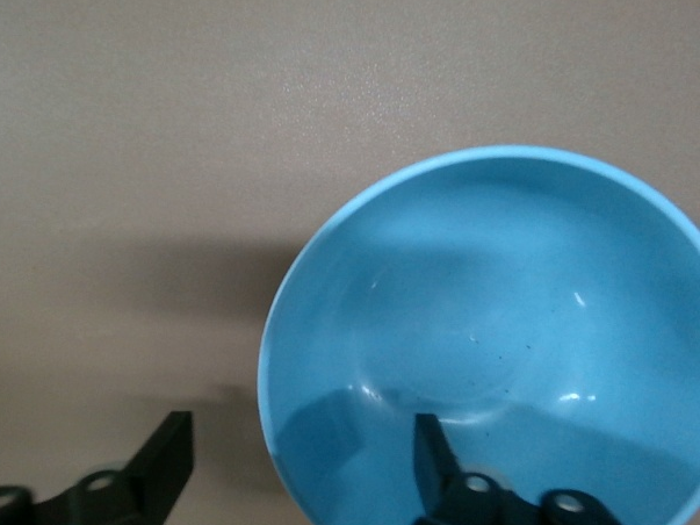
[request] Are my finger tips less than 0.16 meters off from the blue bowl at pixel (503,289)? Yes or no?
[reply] yes
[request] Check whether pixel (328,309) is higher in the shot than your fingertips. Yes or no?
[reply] yes
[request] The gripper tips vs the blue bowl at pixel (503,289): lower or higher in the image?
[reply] lower
